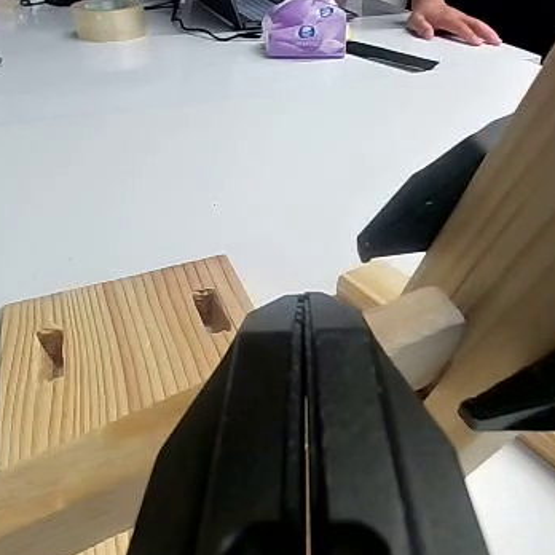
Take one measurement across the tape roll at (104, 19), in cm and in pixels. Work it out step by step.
Actual size: about 10.7 cm
Edges: (76, 22), (144, 17)
Size in pixels = sqrt((144 - 76)^2 + (22 - 17)^2) = 68 px
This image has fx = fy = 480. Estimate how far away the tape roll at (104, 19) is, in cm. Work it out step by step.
Depth = focal length * actual size / size in pixels = 480 * 10.7 / 68 = 75.5 cm
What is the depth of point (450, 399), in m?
0.123
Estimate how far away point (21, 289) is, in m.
0.321
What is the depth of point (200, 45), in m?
0.788
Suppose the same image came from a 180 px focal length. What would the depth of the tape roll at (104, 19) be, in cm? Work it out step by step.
Depth = focal length * actual size / size in pixels = 180 * 10.7 / 68 = 28.3 cm
